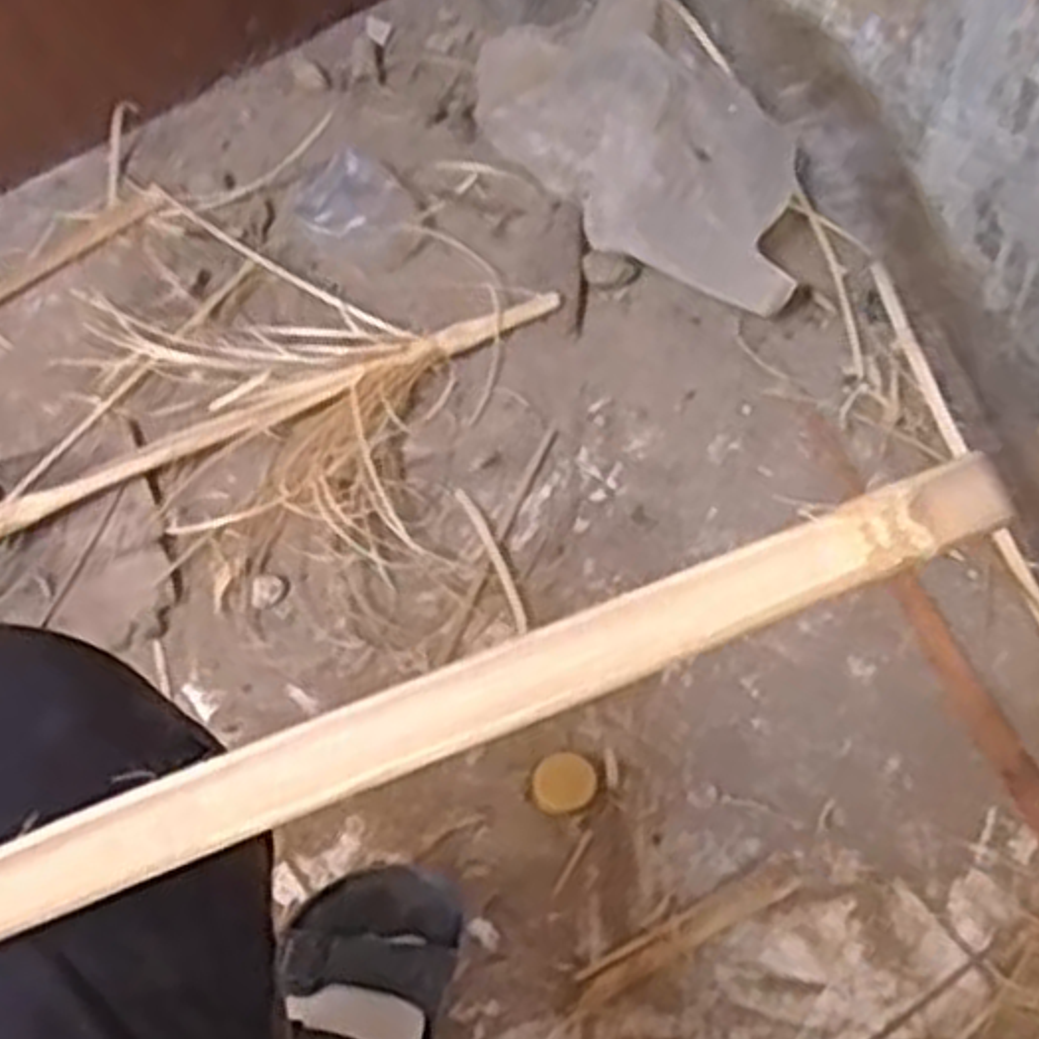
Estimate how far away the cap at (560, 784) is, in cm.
84.7
